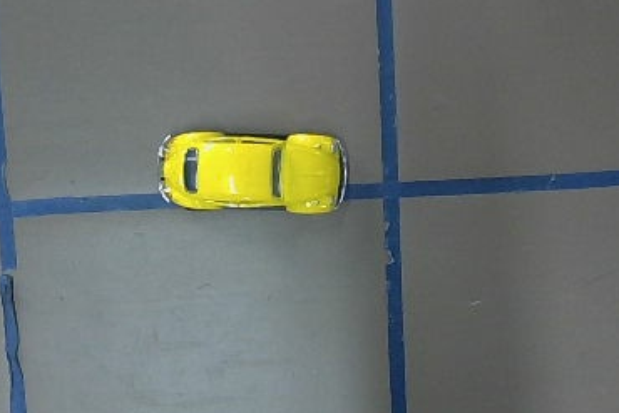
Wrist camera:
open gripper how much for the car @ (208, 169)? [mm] 41 mm.
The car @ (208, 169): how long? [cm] 11.3 cm.
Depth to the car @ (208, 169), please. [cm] 44.7 cm.
